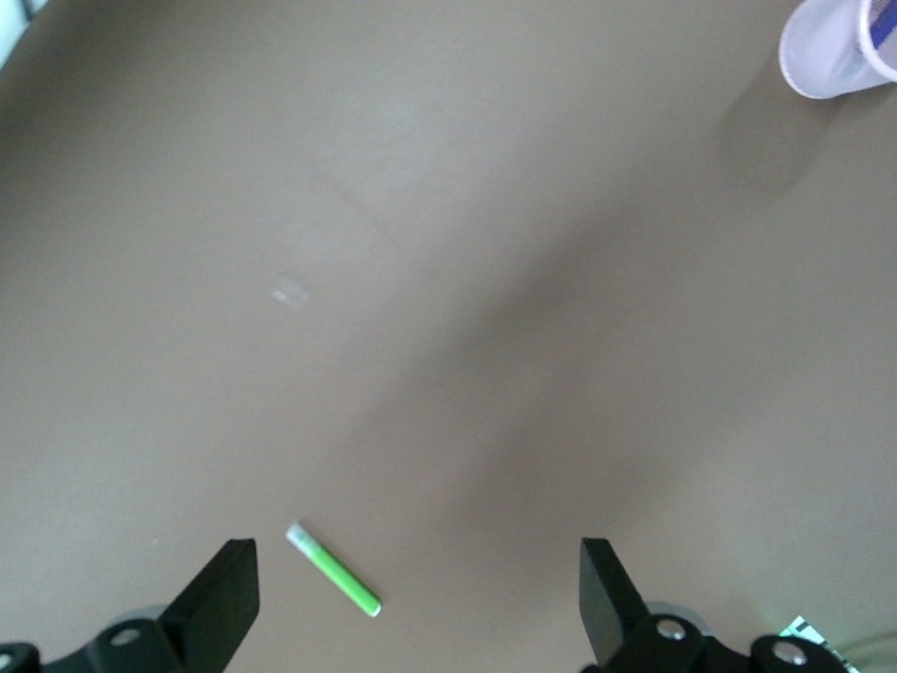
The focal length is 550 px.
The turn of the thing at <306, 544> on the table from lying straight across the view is 50°.
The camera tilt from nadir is 14°.
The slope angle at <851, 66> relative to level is 79°.
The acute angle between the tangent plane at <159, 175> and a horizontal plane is 0°.
